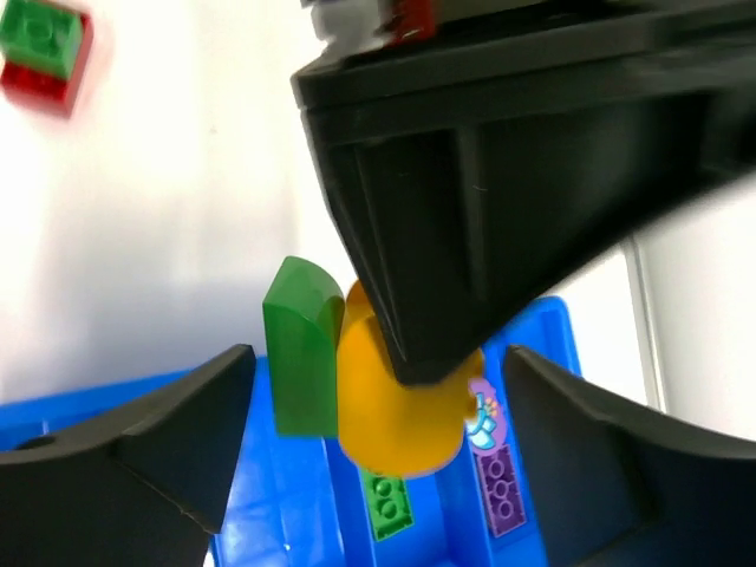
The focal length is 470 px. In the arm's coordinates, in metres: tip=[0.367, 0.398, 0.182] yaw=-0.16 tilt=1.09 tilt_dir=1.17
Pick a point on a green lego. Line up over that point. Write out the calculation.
Green lego: pixel (302, 304)
Where the gripper would land: (377, 356)
Gap right in the image ≈ -0.028 m
Gap up in the image ≈ 0.013 m
Image right, in the arm's axes = (cos(yaw), sin(yaw)) = (cos(-0.16), sin(-0.16)) = (0.987, -0.159)
Image up, in the arm's axes = (-sin(yaw), cos(yaw)) = (0.159, 0.987)
Move = gap right * image right + gap up * image up = -0.028 * (0.987, -0.159) + 0.013 * (0.159, 0.987) = (-0.026, 0.017) m
Target = tip + move = (0.367, 0.398) + (-0.026, 0.017) = (0.341, 0.415) m
Length of the move = sqrt((-0.026)^2 + 0.017^2) = 0.031 m
Lined up already (within 0.02 m)? 0.031 >= 0.02, so no
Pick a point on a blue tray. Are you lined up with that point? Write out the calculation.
Blue tray: pixel (298, 513)
Where the gripper would land: (377, 356)
Gap right in the image ≈ 0.029 m, ignoring height (the point only appears left of the landing spot because of the viewpoint)
Gap up in the image ≈ -0.099 m
Image right, in the arm's axes = (cos(yaw), sin(yaw)) = (cos(-0.16), sin(-0.16)) = (0.987, -0.159)
Image up, in the arm's axes = (-sin(yaw), cos(yaw)) = (0.159, 0.987)
Move = gap right * image right + gap up * image up = 0.029 * (0.987, -0.159) + (-0.099) * (0.159, 0.987) = (0.013, -0.102) m
Target = tip + move = (0.367, 0.398) + (0.013, -0.102) = (0.380, 0.296) m
Length of the move = sqrt(0.013^2 + (-0.102)^2) = 0.103 m
Lined up (within 0.02 m)? 0.103 >= 0.02, so no
